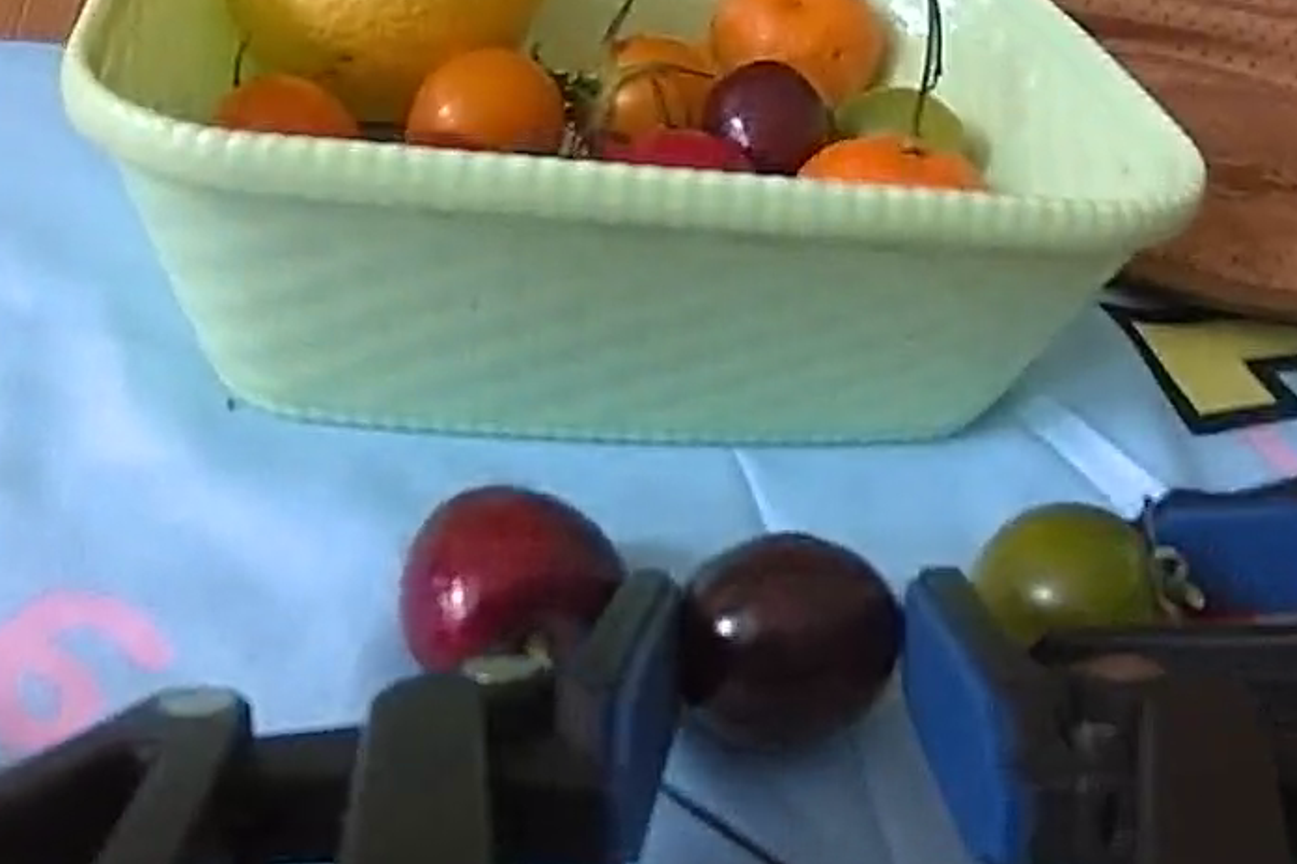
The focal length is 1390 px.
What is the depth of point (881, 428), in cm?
22.0
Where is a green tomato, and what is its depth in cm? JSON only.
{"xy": [1064, 570], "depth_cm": 17.4}
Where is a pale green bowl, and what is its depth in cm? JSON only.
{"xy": [594, 308], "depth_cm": 18.6}
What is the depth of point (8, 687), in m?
0.144
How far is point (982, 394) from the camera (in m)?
0.224
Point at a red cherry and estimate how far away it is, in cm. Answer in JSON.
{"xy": [504, 570], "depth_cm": 15.6}
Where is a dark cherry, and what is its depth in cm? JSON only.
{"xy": [792, 637], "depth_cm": 14.7}
